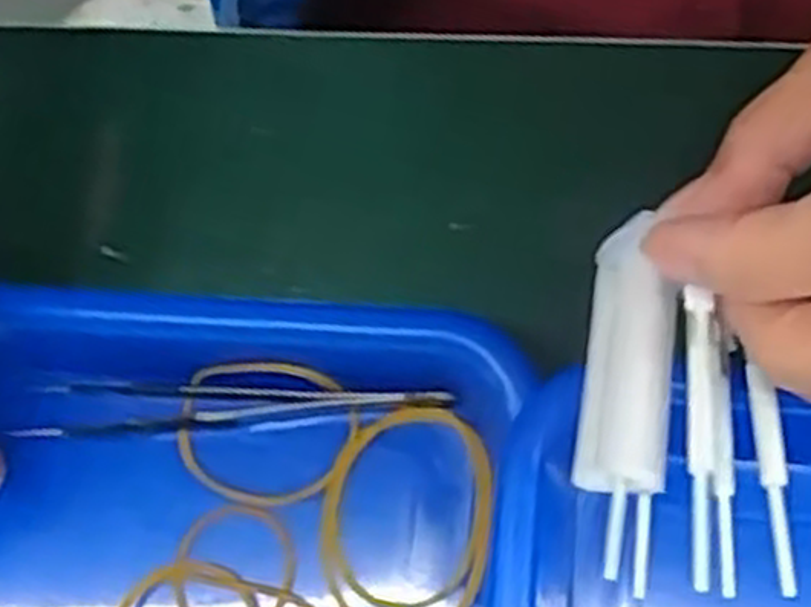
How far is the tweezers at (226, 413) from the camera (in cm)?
30.8
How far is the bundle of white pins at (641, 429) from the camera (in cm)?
23.5
